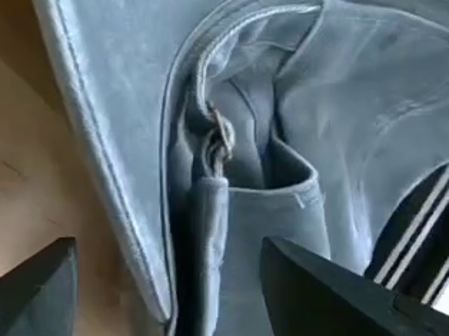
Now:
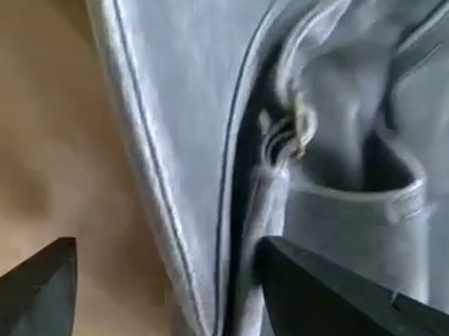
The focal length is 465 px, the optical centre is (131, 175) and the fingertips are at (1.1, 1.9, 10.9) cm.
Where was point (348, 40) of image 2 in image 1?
[239, 69]
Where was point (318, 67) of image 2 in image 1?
[220, 92]
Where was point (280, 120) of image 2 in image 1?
[208, 133]
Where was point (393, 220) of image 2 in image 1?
[301, 207]
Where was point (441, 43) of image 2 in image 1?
[308, 68]
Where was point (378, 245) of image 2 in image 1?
[291, 227]
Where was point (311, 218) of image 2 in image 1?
[241, 211]
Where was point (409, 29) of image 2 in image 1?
[284, 58]
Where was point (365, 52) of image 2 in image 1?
[254, 78]
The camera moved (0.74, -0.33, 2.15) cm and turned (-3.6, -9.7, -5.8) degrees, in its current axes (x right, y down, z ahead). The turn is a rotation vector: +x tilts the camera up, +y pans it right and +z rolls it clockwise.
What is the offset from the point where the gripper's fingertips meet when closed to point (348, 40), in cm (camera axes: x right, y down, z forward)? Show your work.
Same point in image 1: (239, 69)
Lens distortion: small
Corrected for the turn = (239, 69) rotated by (3.6, 9.7, 5.8) degrees = (342, 47)
Disparity in y = 47 - 40 = 7 px, too small to triangulate
Depth by eye ≈ 11.2 cm
Right of the camera = (x - centre x) * depth / focal length = (348 - 131) * 11.2 / 465 = 5.2 cm
Down from the camera = (y - centre y) * depth / focal length = (40 - 175) * 11.2 / 465 = -3.3 cm
From the fingertips = (right, down, depth) - fingertips = (5.2, -3.3, 11.2) - (1.1, 1.9, 10.9) = (4.1, -5.2, 0.3) cm
Between the fingers? no
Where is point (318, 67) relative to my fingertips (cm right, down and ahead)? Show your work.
Same point in image 1: (220, 92)
Lens distortion: small
Corrected for the turn = (220, 92) rotated by (3.6, 9.7, 5.8) degrees = (317, 71)
Disparity in y = 71 - 67 = 4 px, too small to triangulate
Depth by eye ≈ 11.3 cm
Right of the camera = (x - centre x) * depth / focal length = (318 - 131) * 11.3 / 465 = 4.5 cm
Down from the camera = (y - centre y) * depth / focal length = (67 - 175) * 11.3 / 465 = -2.6 cm
From the fingertips = (right, down, depth) - fingertips = (4.5, -2.6, 11.3) - (1.1, 1.9, 10.9) = (3.4, -4.5, 0.4) cm
Between the fingers? no
